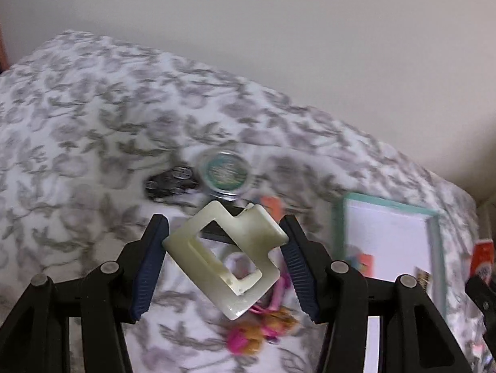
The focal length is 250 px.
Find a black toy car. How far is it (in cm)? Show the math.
Location: (178, 180)
Opposite edges: (145, 189), (195, 176)
Span in pixels = sqrt((195 - 145)^2 + (189 - 176)^2) = 52 px
True span: about 6.8 cm
Depth = focal length * true span / span in pixels = 250 * 6.8 / 52 = 32.7 cm
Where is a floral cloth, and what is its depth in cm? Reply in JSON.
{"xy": [31, 184], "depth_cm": 29.1}
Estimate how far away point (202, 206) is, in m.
0.319
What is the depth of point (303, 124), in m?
0.436
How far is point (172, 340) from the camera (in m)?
0.215
